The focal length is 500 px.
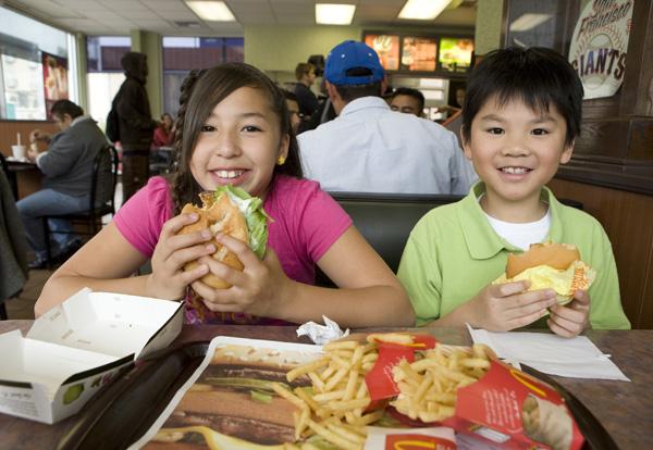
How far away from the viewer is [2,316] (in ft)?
8.95

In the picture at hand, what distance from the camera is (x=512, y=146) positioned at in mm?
1263

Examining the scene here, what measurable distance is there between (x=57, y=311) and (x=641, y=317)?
5.73 feet

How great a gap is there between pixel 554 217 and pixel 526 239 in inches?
3.6

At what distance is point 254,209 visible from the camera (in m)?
0.88

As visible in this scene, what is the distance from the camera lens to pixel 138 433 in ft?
1.85

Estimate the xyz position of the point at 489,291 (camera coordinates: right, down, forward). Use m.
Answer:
(0.32, 0.13, 0.98)

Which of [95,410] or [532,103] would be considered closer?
[95,410]

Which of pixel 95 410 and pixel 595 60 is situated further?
pixel 595 60

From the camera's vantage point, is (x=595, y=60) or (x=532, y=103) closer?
(x=532, y=103)

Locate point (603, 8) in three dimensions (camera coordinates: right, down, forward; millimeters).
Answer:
(1220, -957, 2217)

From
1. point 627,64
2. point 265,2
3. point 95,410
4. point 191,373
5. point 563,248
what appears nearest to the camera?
point 95,410

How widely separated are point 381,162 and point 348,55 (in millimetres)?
764

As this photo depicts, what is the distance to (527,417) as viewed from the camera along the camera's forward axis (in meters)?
0.53

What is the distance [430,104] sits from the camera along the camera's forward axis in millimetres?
9383

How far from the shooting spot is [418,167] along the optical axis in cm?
220

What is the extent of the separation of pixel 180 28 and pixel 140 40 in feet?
3.44

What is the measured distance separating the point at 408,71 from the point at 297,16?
2.31 m

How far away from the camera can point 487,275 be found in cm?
131

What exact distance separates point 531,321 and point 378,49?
8947 mm

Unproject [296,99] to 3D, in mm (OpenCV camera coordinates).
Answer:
(-285, -1198, 4793)

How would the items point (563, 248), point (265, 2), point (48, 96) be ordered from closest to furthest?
point (563, 248), point (265, 2), point (48, 96)

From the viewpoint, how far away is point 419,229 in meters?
1.38
